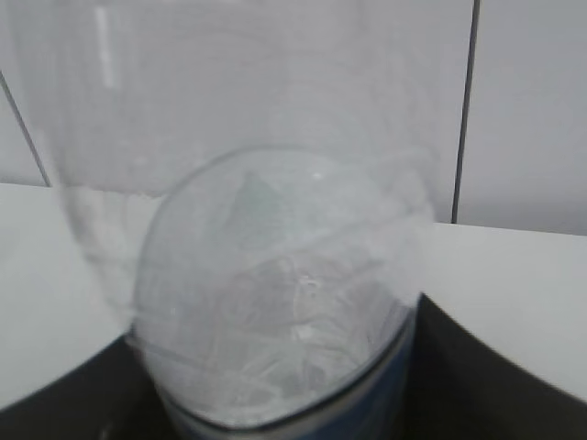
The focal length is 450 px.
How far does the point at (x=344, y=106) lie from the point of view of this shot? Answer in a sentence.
Measured from the camera, the point at (x=344, y=106) is 12.9 in away.
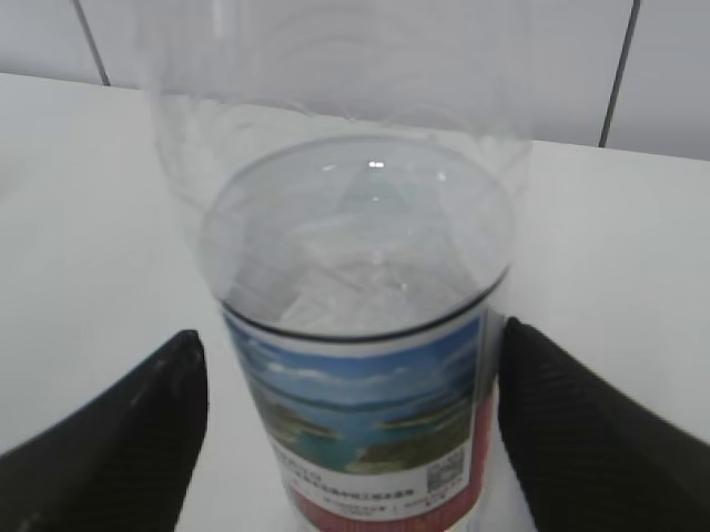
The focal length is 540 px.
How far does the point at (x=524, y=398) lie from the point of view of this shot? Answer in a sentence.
Measured from the camera, the point at (x=524, y=398) is 4.2 in away.
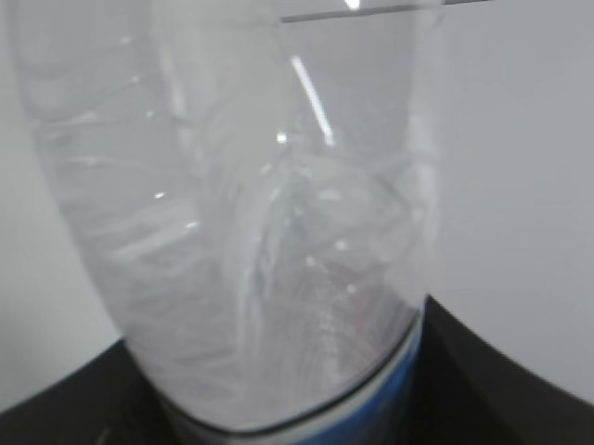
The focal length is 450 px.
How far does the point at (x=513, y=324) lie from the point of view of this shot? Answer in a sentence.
Measured from the camera, the point at (x=513, y=324) is 10.5 in away.
